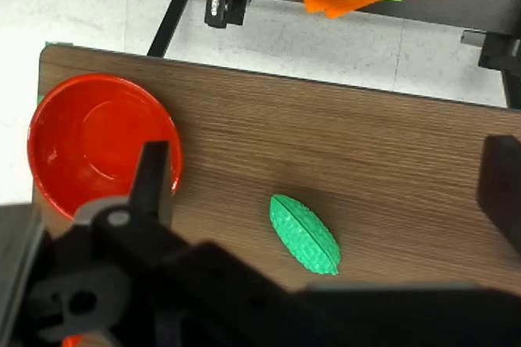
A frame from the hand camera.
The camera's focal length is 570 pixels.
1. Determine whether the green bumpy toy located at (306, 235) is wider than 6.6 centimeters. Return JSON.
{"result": false}
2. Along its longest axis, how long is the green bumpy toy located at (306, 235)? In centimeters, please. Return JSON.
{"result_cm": 9.9}
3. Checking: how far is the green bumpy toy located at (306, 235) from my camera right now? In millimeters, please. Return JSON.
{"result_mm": 547}
